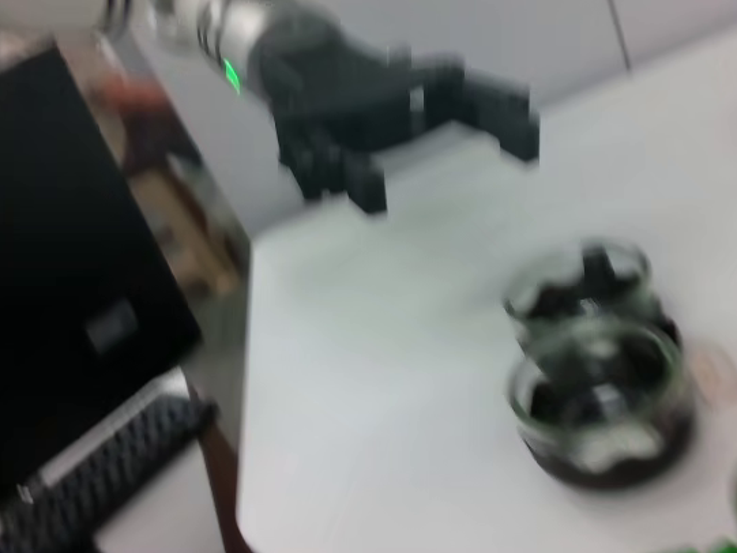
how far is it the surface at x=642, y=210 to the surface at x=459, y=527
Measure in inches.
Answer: 10.5
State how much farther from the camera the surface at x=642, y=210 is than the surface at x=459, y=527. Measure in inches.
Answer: 6.4
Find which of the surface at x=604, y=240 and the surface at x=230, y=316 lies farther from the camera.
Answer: surface at x=230, y=316
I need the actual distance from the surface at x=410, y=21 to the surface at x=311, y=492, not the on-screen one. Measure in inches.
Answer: 17.9
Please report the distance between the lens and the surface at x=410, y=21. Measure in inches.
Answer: 29.0
